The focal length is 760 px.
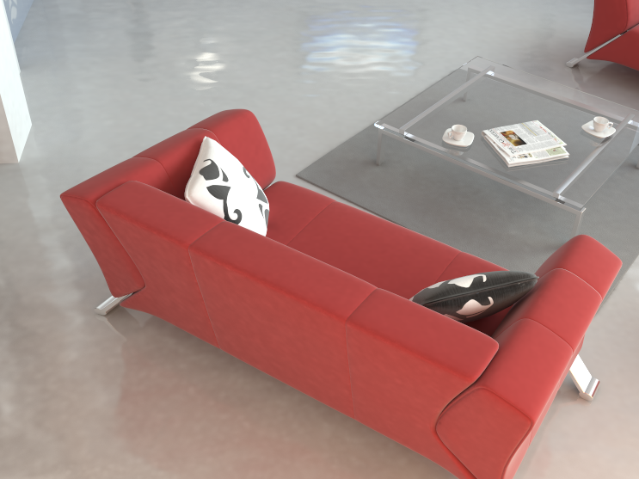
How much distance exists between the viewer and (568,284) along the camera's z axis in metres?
2.40

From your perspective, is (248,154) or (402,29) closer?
(248,154)

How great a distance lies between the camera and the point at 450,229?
12.3 feet

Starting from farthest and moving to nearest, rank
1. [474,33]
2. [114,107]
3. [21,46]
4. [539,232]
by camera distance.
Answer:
[474,33]
[21,46]
[114,107]
[539,232]

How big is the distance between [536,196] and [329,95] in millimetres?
1701

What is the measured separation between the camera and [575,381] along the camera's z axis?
2901 millimetres

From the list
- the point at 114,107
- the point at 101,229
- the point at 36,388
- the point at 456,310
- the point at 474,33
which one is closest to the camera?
the point at 456,310

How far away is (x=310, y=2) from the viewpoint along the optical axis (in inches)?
236

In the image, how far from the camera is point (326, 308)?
2.24m

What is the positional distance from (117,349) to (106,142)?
161 cm

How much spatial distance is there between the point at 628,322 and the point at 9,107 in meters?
3.21

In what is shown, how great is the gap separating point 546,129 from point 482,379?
86.9 inches

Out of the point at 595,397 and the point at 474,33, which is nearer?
the point at 595,397

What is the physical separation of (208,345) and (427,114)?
1774 millimetres

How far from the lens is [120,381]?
2.96 meters

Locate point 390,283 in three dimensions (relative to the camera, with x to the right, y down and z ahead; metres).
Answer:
(0.27, 0.17, 2.86)

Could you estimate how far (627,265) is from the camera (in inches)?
140

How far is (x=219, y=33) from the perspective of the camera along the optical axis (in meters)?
5.48

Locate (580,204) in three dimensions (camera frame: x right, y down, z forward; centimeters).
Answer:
(120, -16, 345)

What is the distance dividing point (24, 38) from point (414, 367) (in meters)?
4.27

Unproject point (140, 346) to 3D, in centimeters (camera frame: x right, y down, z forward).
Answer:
(-72, 43, 311)

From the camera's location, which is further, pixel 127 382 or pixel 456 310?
pixel 127 382

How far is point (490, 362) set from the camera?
6.97 ft
